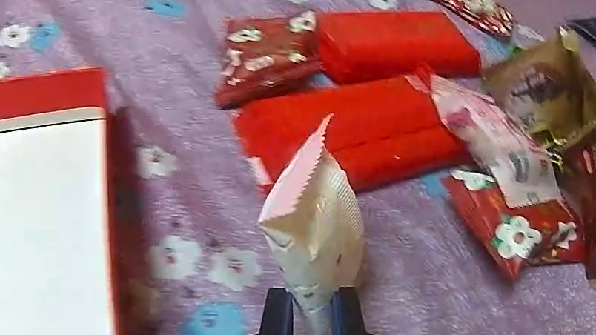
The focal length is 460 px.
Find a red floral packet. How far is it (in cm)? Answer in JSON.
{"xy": [267, 52], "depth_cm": 22.3}
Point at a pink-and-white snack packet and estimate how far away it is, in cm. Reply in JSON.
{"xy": [309, 220], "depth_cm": 11.2}
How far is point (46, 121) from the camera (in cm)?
18.8
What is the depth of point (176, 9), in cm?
26.8
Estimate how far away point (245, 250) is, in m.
0.169
